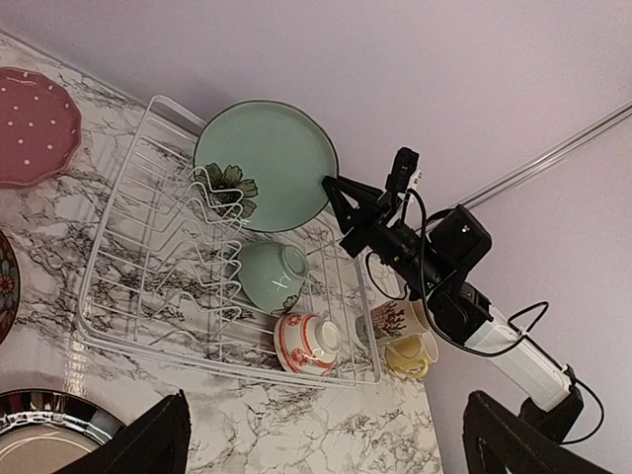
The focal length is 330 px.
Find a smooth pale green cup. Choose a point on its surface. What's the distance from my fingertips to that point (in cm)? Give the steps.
Where the fingertips would meet: at (325, 416), depth ≈ 9.3 cm
Smooth pale green cup: at (275, 267), depth ≈ 45.8 cm
Forward = object depth - fingertip depth = 45.8 - 9.3 = 36.5 cm
Right of the fingertips ≈ -6.7 cm
Down from the fingertips ≈ -2.0 cm
Total distance = sqrt(forward^2 + right^2 + down^2) = sqrt(36.5^2 + (-6.7)^2 + (-2.0)^2) = 37.2 cm
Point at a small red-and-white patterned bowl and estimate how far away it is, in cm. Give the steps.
Pixel: (308, 341)
Edges: (275, 344), (341, 344)
Size in pixels = 341 - 275 = 66 px
True size ≈ 9.5 cm
Distance from the camera = focal length * true size / size in pixels = 330 * 9.5 / 66 = 47.5 cm
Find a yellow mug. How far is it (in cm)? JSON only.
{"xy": [411, 355], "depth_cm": 61.7}
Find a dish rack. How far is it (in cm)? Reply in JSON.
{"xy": [163, 300], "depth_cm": 37.3}
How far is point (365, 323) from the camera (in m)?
0.687
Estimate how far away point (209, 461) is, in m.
0.310
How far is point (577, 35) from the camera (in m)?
0.466
